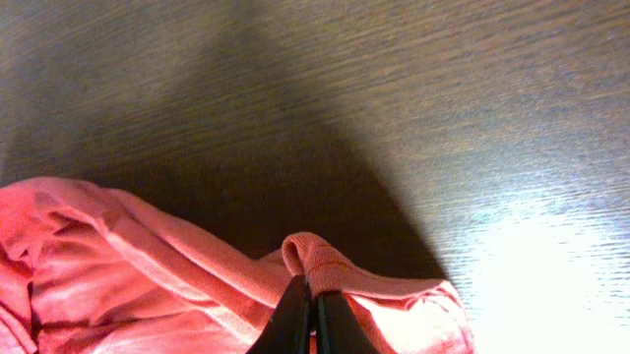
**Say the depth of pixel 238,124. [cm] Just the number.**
21.7

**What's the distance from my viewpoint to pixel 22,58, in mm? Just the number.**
247

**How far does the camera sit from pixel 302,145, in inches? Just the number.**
8.3

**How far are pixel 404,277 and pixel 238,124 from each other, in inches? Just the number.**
6.1

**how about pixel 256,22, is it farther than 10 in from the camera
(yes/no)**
no

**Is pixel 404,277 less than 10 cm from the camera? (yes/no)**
no

